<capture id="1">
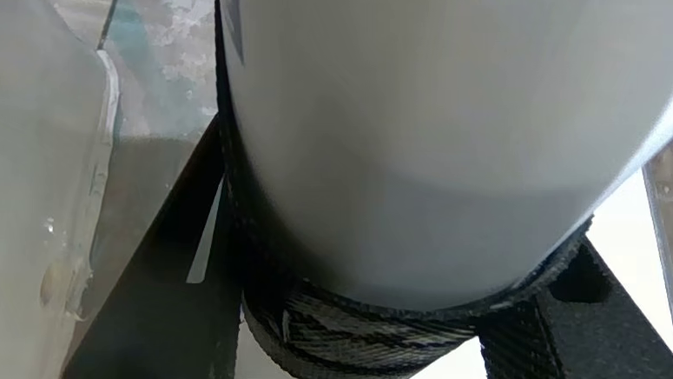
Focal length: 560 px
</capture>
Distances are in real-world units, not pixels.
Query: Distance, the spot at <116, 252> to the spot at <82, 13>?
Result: Around 14.2 centimeters, point to point.
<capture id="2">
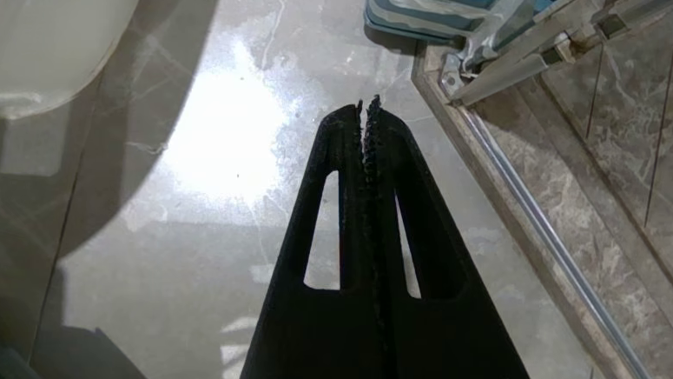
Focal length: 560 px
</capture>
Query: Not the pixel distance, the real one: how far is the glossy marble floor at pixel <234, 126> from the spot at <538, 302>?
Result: Straight line: 38.3 centimeters.
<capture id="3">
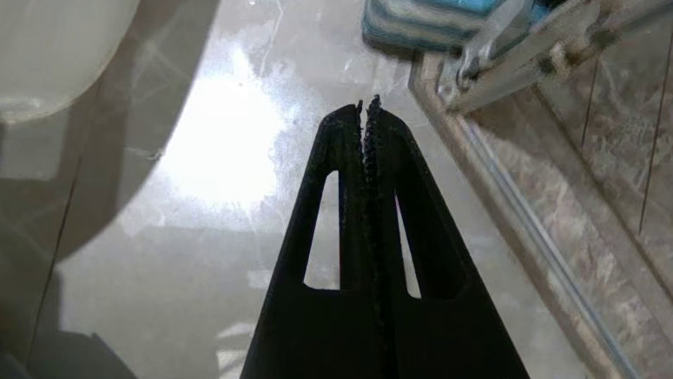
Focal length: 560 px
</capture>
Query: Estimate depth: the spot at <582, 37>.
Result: That's 32.2 centimeters.
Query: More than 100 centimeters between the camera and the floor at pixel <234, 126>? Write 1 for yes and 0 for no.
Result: 0
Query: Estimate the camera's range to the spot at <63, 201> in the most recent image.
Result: About 58.9 centimeters from the camera.
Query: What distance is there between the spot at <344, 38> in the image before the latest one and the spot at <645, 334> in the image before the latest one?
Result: It comes to 44.2 centimeters.
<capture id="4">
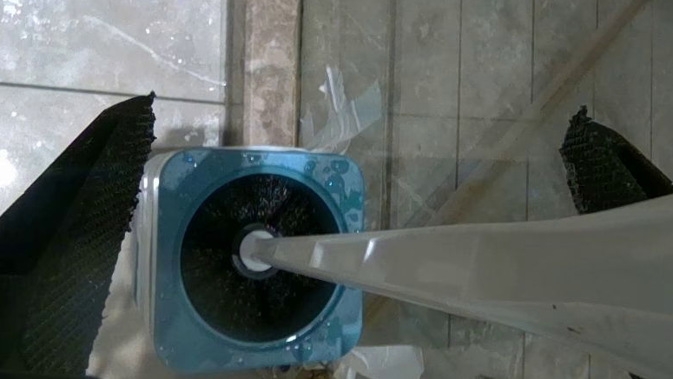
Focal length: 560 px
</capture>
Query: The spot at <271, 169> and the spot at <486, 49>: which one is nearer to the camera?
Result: The spot at <271, 169> is the nearer one.
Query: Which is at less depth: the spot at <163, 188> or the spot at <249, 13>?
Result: The spot at <163, 188>, by the look of it.
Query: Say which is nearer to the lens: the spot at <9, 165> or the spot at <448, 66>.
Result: The spot at <9, 165>.
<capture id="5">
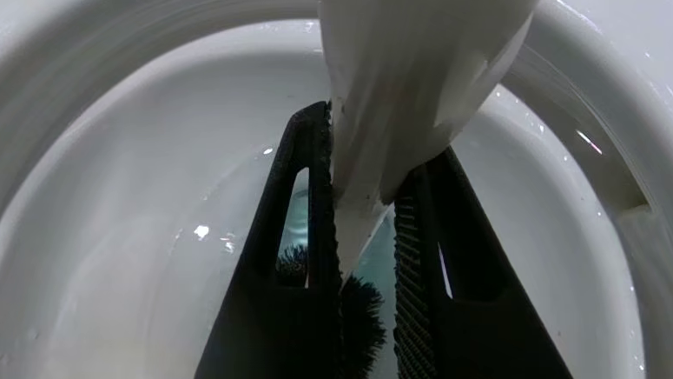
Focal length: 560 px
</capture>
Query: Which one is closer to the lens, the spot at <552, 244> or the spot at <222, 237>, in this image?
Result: The spot at <552, 244> is nearer the lens.
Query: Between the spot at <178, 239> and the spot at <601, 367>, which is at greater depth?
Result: the spot at <178, 239>
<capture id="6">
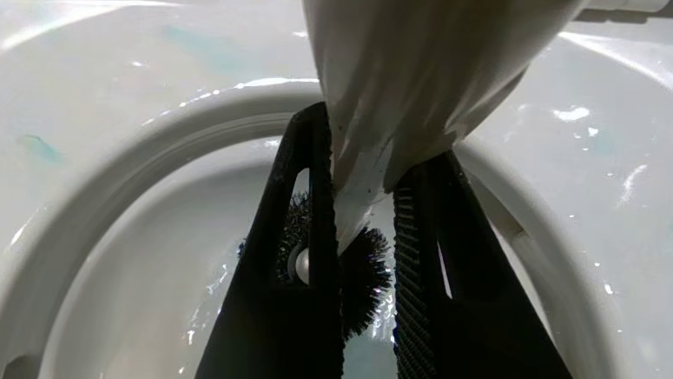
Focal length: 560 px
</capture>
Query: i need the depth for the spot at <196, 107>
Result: About 27.0 centimeters from the camera.
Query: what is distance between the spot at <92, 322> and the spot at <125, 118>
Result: approx 13.3 centimeters
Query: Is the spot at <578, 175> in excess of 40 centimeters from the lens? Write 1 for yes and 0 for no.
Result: 0
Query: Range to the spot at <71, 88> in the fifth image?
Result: 22.5 centimeters or so.
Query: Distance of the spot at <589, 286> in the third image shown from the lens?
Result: About 59.6 centimeters.
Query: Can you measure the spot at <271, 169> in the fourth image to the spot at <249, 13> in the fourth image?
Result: My estimate is 16.7 centimeters.
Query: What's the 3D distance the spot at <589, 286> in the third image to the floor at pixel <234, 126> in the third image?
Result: About 40.9 centimeters.
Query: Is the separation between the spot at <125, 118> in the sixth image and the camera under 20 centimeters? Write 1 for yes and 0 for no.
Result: 0
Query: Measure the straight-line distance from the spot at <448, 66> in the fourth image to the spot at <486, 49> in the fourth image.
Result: Straight line: 4.6 centimeters.
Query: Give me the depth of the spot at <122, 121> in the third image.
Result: Maybe 59.6 centimeters.
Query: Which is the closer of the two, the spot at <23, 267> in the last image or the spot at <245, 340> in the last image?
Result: The spot at <245, 340> in the last image, by the look of it.
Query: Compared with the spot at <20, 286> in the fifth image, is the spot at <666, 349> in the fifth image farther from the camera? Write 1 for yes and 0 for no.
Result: 0
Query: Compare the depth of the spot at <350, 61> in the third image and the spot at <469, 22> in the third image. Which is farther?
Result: The spot at <350, 61> in the third image is the more distant one.
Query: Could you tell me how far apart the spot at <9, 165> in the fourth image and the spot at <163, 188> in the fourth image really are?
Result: About 19.0 centimeters, straight-line.
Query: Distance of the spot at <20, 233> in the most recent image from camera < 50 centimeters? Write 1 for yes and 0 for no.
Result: 1
